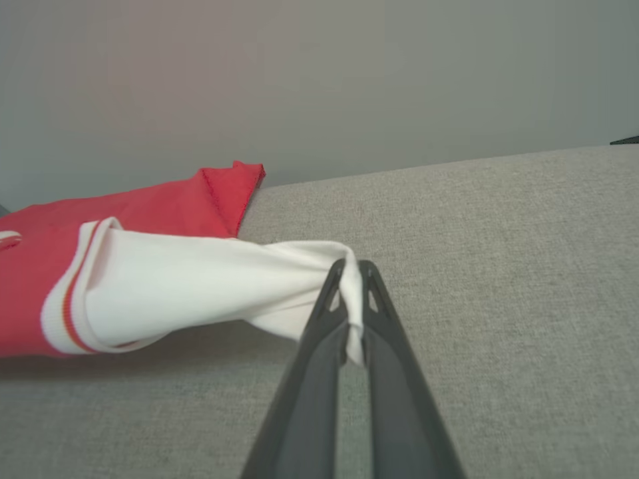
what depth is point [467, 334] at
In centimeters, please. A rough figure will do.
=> Roughly 16 cm.
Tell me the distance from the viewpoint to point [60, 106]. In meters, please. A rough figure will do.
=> Roughly 0.46 m.
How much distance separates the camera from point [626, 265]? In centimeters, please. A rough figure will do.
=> Roughly 16 cm.
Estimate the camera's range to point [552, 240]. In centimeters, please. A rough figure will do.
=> Roughly 18 cm.
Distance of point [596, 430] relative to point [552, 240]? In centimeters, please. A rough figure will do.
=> Roughly 10 cm.
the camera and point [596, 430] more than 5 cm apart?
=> Yep.
